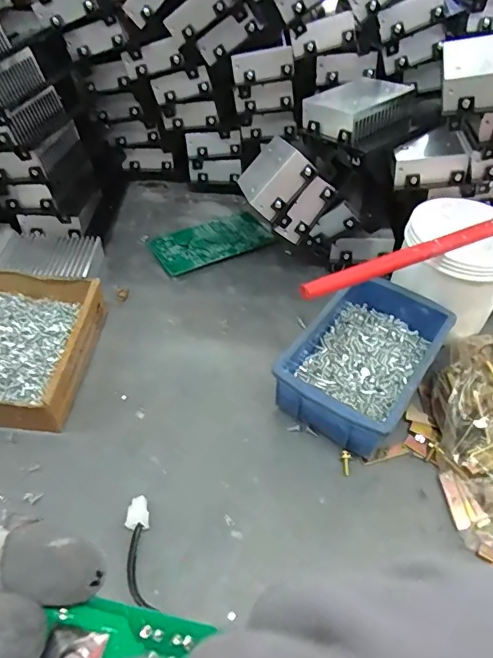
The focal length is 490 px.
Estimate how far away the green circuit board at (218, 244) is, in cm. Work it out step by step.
Endpoints: (157, 260), (262, 225)
Real span ≈ 12.0 cm
Apparent span = √((262 - 157)² + (260 - 225)²) = 111 px
Depth = focal length × real span / apparent span = 490 × 12.0 / 111 = 53.0 cm
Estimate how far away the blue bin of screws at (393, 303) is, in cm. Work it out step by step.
Endpoints: (398, 287), (316, 431)
Real span ≈ 13.5 cm
Apparent span = √((398 - 316)² + (431 - 287)²) = 166 px
Depth = focal length × real span / apparent span = 490 × 13.5 / 166 = 39.8 cm
